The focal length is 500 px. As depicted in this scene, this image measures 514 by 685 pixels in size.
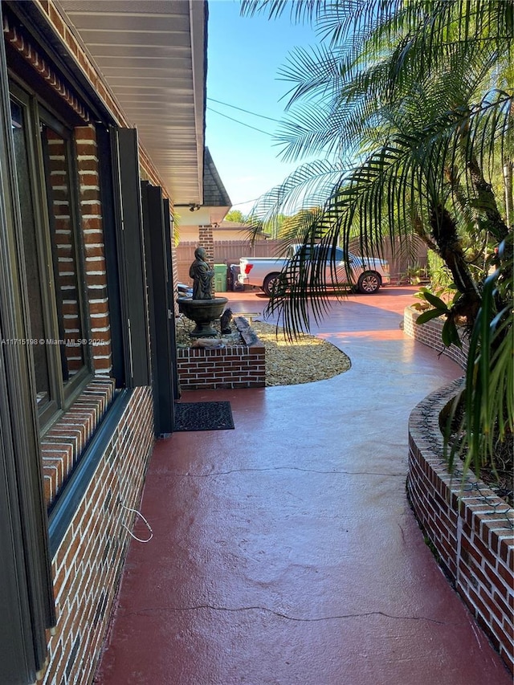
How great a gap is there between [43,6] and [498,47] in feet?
7.39

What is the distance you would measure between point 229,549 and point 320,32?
10.3 ft

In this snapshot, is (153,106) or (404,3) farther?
(153,106)

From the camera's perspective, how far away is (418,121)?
9.43 feet

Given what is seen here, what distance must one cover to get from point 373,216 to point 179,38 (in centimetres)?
128

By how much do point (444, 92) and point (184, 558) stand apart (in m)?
3.02

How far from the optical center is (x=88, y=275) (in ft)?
8.81

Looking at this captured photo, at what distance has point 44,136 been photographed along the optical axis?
8.00ft

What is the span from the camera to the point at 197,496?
335 centimetres

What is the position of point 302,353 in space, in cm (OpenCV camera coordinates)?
(72, 18, 796)

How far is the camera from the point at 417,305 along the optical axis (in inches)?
321

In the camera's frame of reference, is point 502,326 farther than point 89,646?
No

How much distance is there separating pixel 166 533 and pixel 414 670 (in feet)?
4.91

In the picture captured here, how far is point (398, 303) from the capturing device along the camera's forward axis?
14352mm

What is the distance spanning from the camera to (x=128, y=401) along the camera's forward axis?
9.46 ft

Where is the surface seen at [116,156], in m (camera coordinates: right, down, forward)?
(-0.74, -0.98, 2.63)

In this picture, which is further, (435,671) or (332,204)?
(332,204)

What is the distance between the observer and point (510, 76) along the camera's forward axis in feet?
13.4

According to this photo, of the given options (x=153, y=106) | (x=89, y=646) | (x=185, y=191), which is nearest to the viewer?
(x=89, y=646)

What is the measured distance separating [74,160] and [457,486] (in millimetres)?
2542

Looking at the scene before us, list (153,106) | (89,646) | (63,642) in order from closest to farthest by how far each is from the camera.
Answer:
1. (63,642)
2. (89,646)
3. (153,106)

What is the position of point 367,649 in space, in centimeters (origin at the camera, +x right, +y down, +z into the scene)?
(45, 126, 206)

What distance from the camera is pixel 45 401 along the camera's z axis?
2.10 m
